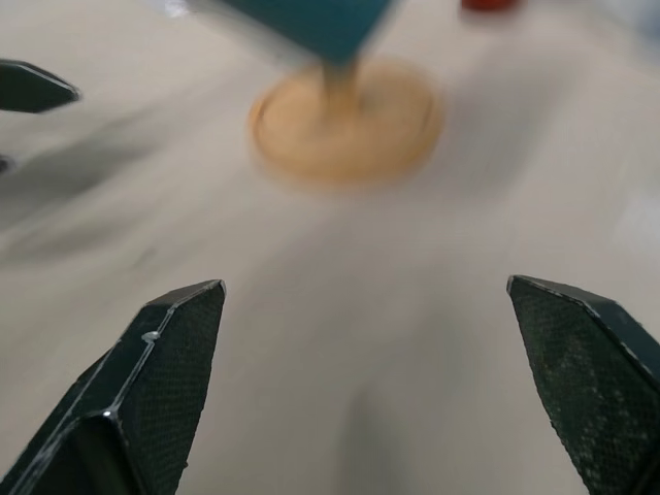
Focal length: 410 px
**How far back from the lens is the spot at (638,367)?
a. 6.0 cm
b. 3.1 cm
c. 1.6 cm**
a

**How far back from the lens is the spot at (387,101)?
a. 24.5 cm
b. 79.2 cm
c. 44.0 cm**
a

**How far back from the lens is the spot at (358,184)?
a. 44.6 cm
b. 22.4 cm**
b

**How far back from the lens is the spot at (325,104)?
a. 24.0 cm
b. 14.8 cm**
a

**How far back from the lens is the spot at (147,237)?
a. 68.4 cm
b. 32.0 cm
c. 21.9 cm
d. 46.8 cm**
c

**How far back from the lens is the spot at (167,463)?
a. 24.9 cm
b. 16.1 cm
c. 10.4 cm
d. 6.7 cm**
d

